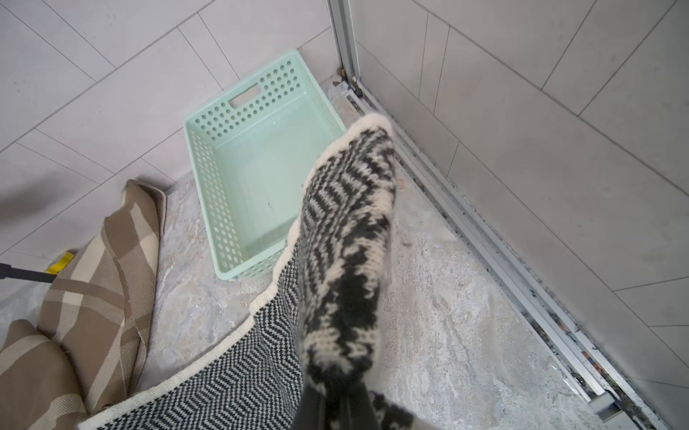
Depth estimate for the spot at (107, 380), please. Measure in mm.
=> about 420 mm
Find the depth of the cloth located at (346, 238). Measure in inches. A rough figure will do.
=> about 3 in
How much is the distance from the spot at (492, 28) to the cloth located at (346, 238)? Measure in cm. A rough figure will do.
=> about 27 cm
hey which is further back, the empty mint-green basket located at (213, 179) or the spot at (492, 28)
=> the empty mint-green basket located at (213, 179)
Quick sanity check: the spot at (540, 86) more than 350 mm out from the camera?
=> no
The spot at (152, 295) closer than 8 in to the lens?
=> no
